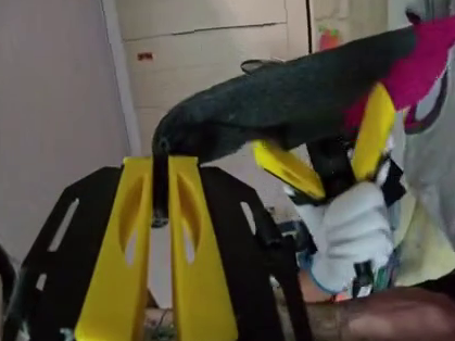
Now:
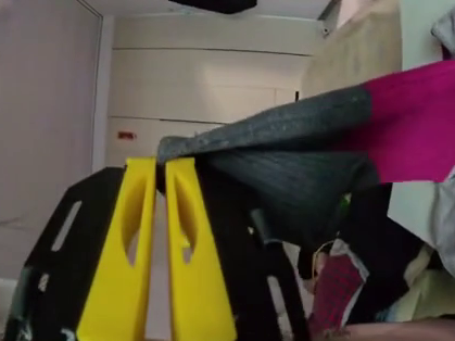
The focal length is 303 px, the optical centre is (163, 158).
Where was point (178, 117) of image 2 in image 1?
[193, 29]
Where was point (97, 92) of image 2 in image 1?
[107, 20]
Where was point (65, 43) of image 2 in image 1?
out of view
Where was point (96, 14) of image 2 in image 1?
out of view
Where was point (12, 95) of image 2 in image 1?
[31, 49]
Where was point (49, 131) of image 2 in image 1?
[73, 71]
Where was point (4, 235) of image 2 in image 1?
[58, 176]
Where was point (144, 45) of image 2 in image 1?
out of view
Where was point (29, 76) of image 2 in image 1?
[42, 26]
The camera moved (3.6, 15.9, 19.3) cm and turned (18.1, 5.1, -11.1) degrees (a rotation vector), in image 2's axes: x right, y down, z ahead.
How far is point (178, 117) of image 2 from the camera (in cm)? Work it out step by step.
Same point in image 1: (193, 29)
Lens distortion: too large to triangulate
Depth by eye: about 414.3 cm
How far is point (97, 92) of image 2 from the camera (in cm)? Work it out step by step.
Same point in image 1: (107, 20)
Lens distortion: too large to triangulate
Depth by eye: about 431.4 cm
